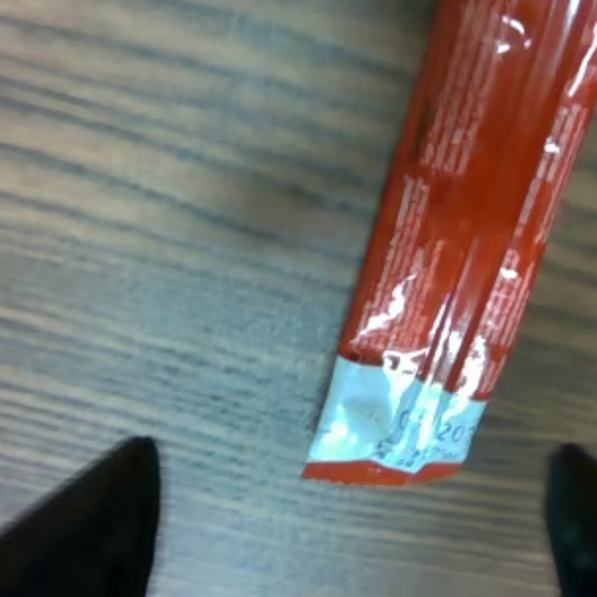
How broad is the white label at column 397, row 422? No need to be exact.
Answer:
3 cm
